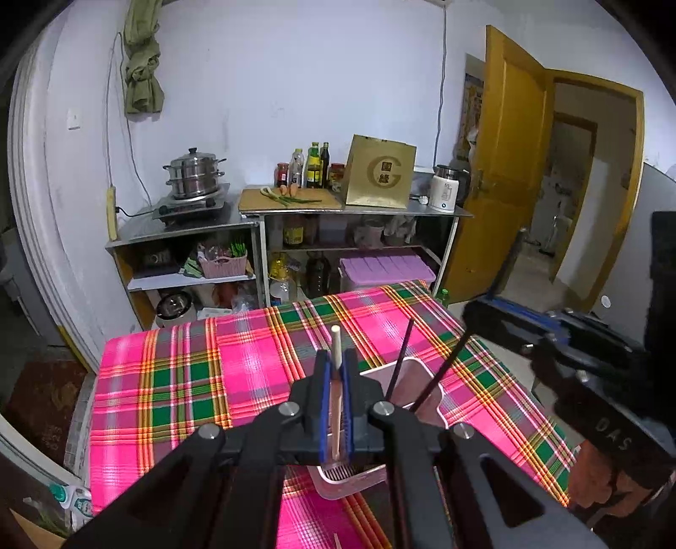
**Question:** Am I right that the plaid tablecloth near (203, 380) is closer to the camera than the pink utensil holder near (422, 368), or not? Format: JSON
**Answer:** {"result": false}

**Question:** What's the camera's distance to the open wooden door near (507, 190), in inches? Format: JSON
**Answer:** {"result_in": 52.1}

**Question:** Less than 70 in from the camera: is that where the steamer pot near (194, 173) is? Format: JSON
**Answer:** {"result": true}

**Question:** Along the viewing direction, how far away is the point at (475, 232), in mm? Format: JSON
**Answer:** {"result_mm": 1430}

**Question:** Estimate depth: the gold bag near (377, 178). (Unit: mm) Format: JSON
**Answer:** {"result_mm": 1047}

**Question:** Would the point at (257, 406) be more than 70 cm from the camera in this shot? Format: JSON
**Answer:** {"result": false}

